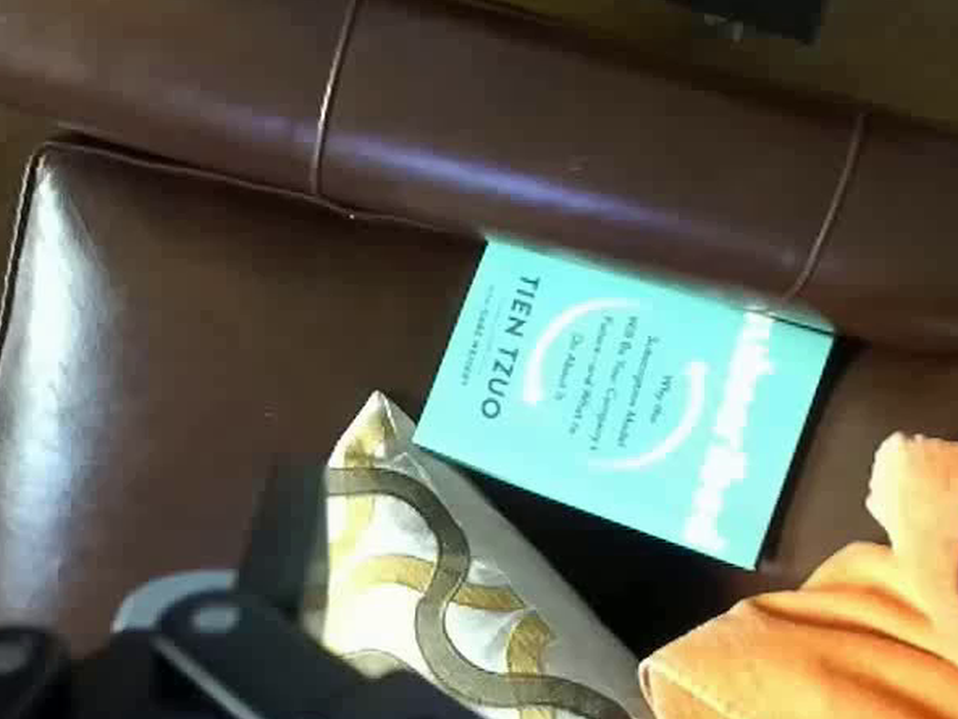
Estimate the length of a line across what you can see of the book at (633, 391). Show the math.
Real size ≈ 23.4 cm
Endpoints: (452, 326), (797, 451)
Apparent size = √((797 - 452)² + (451 - 326)²) = 367 px
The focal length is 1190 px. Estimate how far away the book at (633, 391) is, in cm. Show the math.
Distance from the camera = focal length × real size / apparent size = 1190 × 23.4 / 367 = 75.9 cm
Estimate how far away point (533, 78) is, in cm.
62.1
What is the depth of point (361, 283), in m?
0.817
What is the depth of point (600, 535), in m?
0.772
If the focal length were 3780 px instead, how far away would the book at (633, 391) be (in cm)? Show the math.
Distance from the camera = focal length × real size / apparent size = 3780 × 23.4 / 367 = 241.0 cm
